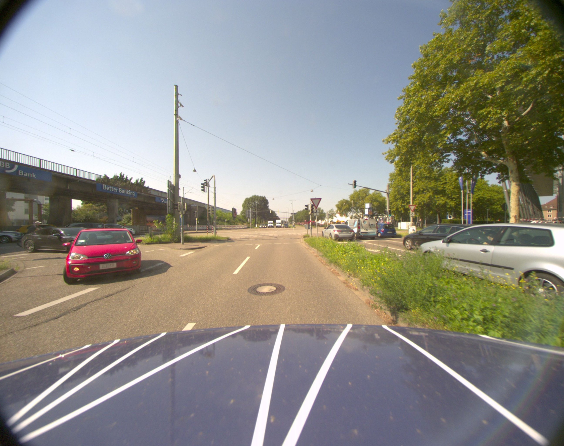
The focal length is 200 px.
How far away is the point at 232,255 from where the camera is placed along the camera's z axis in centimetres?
1035

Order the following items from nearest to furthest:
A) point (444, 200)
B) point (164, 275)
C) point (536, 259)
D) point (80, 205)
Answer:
point (536, 259) < point (164, 275) < point (444, 200) < point (80, 205)

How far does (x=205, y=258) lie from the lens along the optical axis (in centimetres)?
950

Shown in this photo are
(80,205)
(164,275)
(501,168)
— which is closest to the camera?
(164,275)

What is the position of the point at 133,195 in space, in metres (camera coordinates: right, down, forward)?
(-22.07, -4.37, 29.23)

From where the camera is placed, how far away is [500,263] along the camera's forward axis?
154 inches

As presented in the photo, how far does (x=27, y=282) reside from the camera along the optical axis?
6118mm

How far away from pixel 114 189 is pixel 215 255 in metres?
25.0

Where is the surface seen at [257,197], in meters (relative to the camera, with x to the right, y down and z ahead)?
(-9.98, -10.64, 77.43)

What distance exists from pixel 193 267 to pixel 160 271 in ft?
3.61

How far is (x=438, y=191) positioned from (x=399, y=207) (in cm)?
909

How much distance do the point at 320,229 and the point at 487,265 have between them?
118ft

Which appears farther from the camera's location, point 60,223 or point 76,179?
point 60,223

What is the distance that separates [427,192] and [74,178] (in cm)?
5397

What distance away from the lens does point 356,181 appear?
20900 mm

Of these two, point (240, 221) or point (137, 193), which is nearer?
point (137, 193)

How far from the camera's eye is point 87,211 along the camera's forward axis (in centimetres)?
3920

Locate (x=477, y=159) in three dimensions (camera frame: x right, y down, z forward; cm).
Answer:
(1614, -545, 1641)

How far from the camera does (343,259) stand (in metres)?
6.93

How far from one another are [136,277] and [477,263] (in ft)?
30.0

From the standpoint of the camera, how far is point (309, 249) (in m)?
10.7

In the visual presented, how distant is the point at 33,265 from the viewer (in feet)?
28.5

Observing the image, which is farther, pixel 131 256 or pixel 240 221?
pixel 240 221
